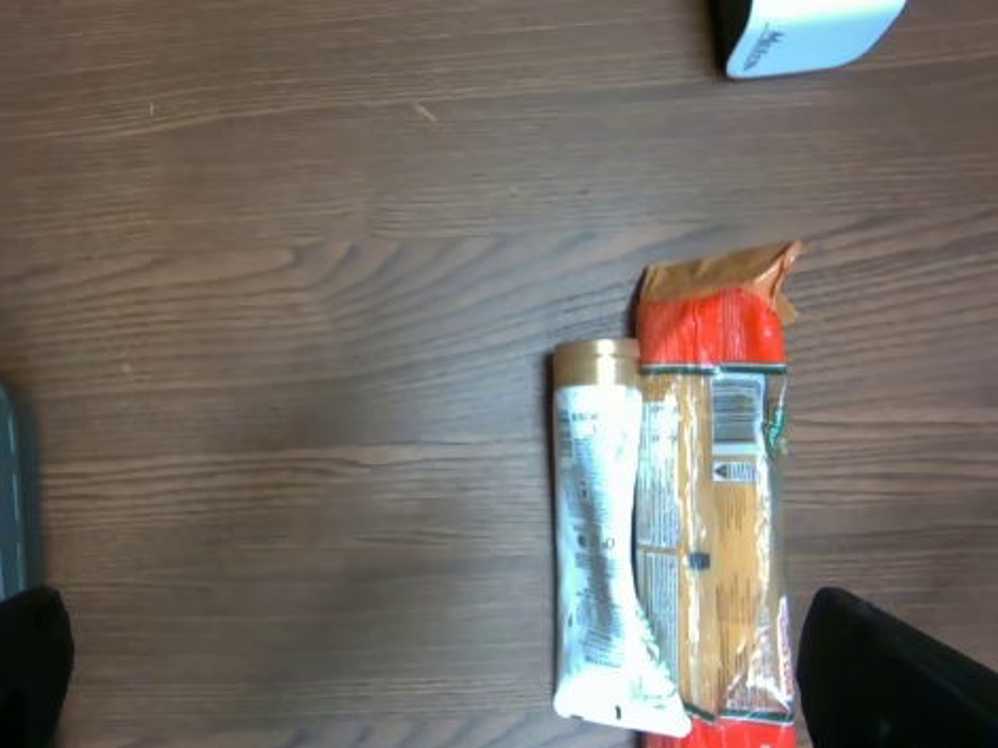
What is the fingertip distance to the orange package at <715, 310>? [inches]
12.8 in.
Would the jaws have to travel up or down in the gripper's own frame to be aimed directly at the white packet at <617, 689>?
Down.
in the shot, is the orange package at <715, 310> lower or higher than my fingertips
Higher.
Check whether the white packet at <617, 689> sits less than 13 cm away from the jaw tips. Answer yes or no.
No.
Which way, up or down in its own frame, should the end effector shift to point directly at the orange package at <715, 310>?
Down.
